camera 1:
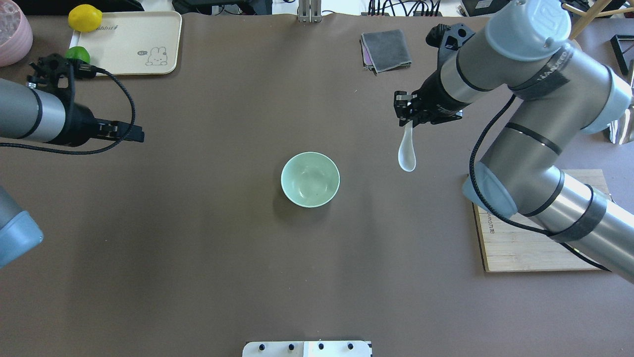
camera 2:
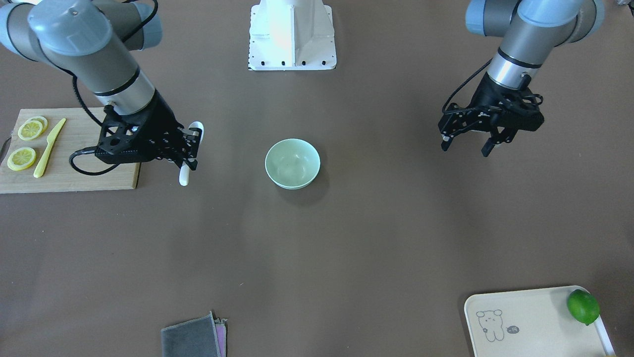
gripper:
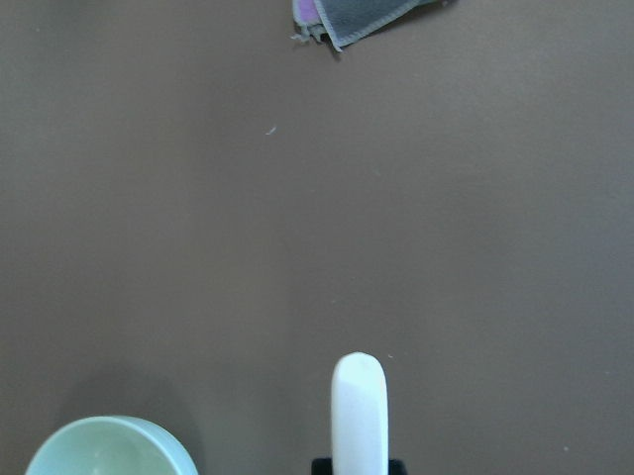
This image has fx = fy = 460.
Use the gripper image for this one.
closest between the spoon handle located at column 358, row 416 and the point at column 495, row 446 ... the spoon handle located at column 358, row 416
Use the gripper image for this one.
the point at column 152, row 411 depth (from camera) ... 36.2 centimetres
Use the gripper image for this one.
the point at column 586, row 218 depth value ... 31.2 centimetres
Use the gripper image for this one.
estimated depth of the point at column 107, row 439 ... 33.5 centimetres
